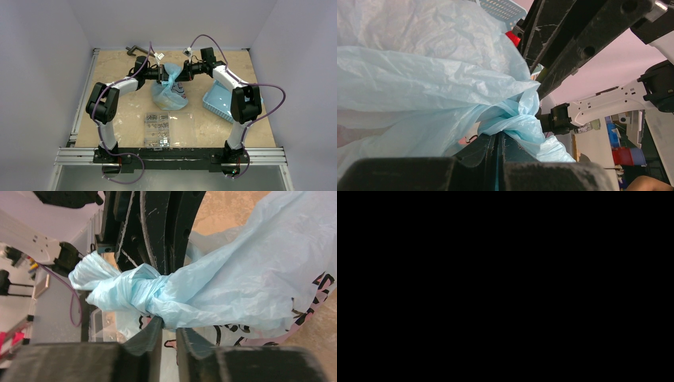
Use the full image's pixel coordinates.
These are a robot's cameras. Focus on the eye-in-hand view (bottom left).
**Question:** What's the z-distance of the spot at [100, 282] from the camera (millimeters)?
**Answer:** That's 149 mm.

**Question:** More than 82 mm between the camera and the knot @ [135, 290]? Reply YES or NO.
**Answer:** YES

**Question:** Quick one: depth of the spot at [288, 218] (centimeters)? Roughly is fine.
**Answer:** It's about 15 cm away.

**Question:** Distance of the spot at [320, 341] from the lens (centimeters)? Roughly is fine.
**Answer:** 21 cm from the camera.

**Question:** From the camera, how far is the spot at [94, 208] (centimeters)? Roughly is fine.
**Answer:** Estimated at 70 cm.

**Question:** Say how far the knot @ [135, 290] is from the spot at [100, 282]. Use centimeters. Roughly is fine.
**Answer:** It's about 4 cm.

